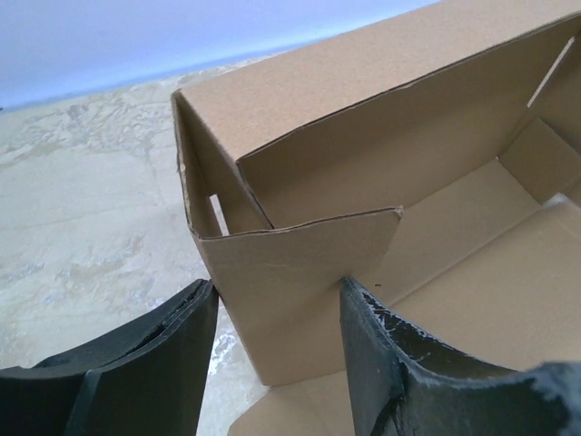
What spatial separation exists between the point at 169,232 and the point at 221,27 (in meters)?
0.288

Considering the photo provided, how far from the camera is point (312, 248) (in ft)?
0.402

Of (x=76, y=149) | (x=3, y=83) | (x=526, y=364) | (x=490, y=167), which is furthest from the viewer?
(x=3, y=83)

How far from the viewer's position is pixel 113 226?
341 millimetres

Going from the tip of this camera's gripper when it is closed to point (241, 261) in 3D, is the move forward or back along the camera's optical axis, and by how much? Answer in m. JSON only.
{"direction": "back", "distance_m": 0.028}

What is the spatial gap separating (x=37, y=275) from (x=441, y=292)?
320 mm

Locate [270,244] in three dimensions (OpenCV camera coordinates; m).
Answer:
(-0.006, 0.008, 0.117)

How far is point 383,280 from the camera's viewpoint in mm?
299

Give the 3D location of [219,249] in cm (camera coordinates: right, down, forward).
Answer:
(-2.0, 0.9, 11.3)

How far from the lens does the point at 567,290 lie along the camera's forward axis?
0.938 ft

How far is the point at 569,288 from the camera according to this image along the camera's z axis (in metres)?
0.287

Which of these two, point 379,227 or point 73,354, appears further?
point 379,227

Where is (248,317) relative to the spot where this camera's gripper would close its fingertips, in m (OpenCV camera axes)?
(-0.011, 0.013, 0.006)

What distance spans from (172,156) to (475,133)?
0.274m

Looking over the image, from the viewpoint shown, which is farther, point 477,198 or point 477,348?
point 477,198

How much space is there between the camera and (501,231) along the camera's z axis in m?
0.320

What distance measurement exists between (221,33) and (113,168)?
227 mm

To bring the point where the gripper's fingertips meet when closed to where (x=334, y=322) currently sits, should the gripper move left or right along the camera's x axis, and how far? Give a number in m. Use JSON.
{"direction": "right", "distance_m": 0.026}

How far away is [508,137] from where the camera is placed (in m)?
0.328

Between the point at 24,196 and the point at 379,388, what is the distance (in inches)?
15.64

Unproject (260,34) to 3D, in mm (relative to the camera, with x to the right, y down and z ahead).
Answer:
(-39, -236, 503)

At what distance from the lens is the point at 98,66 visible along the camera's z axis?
474mm

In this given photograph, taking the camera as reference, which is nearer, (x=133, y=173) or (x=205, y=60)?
(x=133, y=173)

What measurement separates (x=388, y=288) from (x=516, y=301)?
3.70 inches

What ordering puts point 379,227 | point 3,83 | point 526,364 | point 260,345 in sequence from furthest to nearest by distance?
point 3,83 > point 526,364 > point 260,345 > point 379,227

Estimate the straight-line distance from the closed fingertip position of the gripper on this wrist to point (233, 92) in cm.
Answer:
8.1

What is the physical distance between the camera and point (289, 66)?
0.172 meters
